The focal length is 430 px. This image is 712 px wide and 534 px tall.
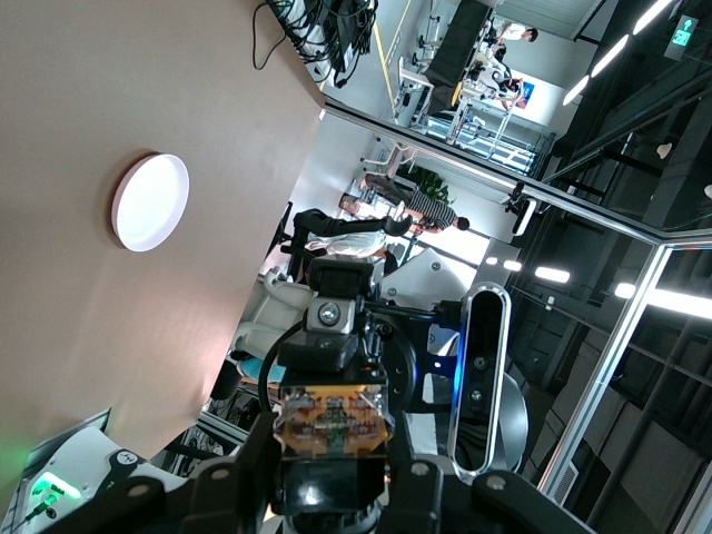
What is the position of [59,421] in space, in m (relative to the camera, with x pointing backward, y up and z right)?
(-0.782, -0.273, -0.550)

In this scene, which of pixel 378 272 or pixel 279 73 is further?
pixel 279 73

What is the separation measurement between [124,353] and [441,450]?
0.81 meters

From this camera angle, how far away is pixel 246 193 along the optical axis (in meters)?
1.15

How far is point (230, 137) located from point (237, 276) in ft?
1.62

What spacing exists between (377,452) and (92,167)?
0.66m

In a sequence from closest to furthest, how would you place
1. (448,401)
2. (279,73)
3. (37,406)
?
(448,401) → (37,406) → (279,73)

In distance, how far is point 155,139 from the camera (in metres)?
0.72

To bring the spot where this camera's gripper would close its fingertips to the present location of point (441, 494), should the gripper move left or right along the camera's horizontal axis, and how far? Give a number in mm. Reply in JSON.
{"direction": "right", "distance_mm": 31}

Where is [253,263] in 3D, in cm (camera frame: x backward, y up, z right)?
(-141.1, 2.9, -34.8)

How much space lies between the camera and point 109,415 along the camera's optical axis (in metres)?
0.94

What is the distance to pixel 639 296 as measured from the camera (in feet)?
4.22

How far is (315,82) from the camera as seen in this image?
1.29 m

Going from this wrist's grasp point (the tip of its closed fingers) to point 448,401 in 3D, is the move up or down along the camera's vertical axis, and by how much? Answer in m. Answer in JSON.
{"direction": "down", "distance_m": 0.023}

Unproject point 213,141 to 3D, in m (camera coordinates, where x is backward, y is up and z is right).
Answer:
(-0.898, 0.272, -0.306)

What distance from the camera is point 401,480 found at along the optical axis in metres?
0.11

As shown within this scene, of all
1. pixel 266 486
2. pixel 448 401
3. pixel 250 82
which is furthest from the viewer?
pixel 250 82

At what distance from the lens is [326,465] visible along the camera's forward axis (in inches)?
5.44

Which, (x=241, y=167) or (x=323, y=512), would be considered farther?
(x=241, y=167)

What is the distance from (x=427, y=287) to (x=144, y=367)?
35.60 inches

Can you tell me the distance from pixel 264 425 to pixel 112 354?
0.85 metres

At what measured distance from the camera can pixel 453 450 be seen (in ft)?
0.77

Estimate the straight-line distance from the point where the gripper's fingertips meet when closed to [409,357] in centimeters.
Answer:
11.3

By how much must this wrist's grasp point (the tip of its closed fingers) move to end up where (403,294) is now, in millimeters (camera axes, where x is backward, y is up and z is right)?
(-156, 46, 43)

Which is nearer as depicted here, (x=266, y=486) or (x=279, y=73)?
(x=266, y=486)

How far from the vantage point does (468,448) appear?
0.766 ft

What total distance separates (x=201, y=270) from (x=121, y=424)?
0.40m
